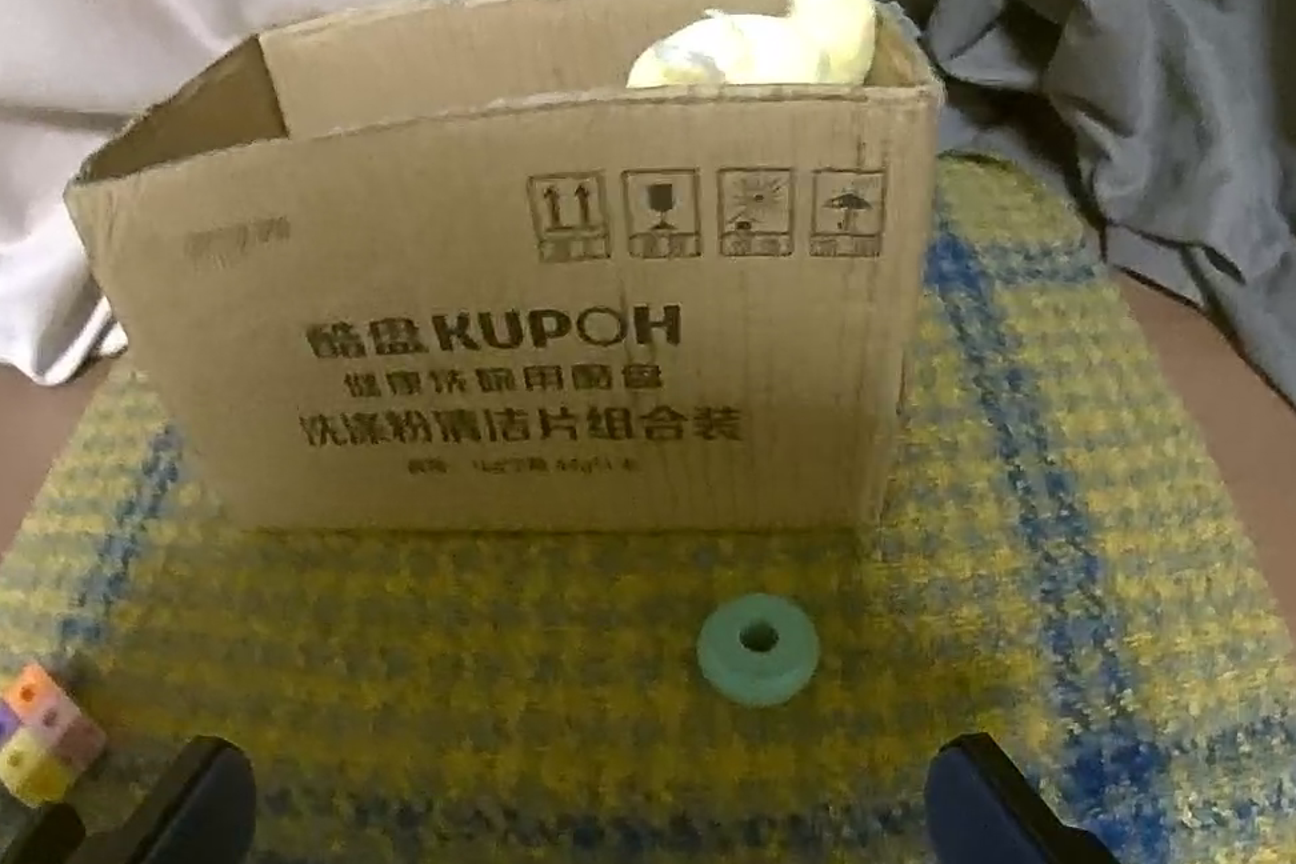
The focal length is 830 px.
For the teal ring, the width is three centimetres.
